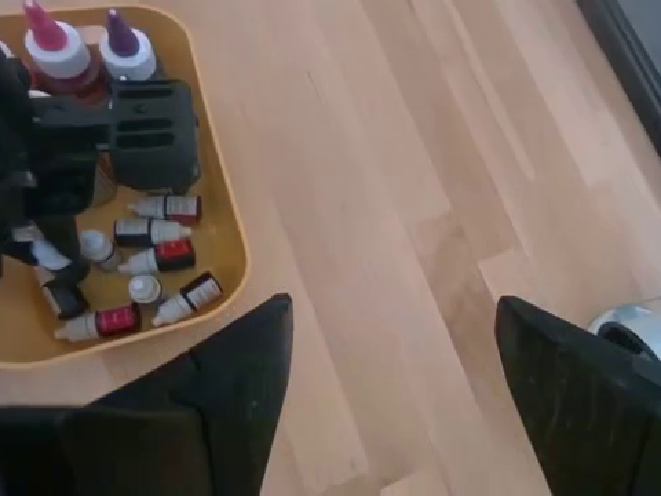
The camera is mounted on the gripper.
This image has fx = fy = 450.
pixel (225, 372) distance to camera = 0.069 metres
pixel (393, 117) distance to camera = 0.390 metres
pixel (368, 313) distance to camera = 0.340 metres
